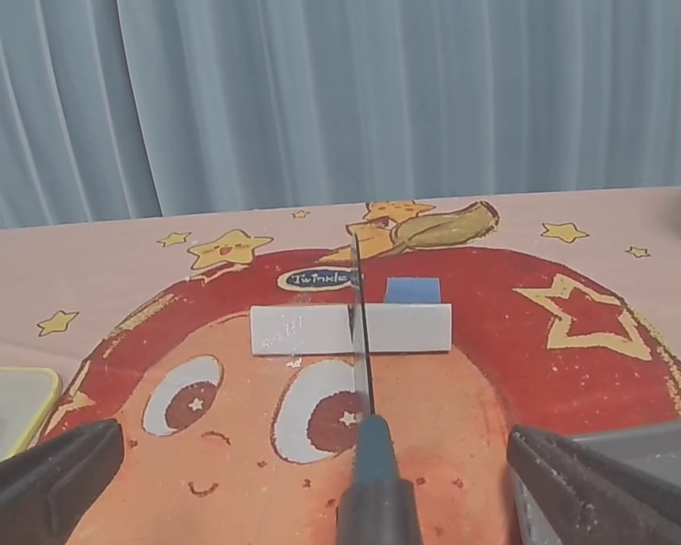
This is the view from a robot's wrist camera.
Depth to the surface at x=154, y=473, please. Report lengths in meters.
0.176 m
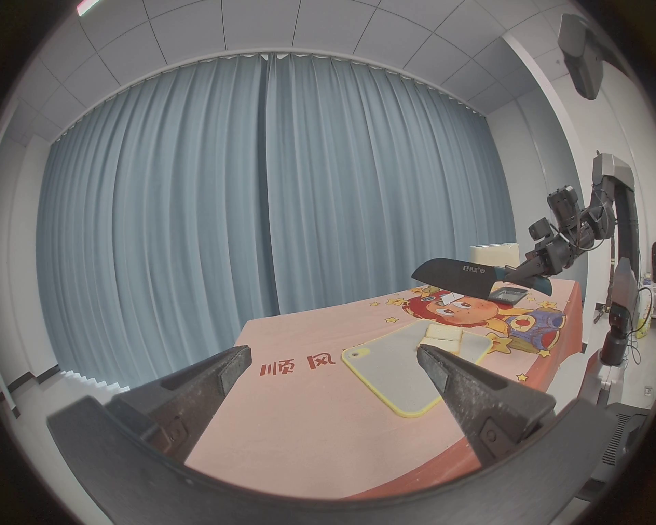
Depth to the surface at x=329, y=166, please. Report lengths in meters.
1.147 m
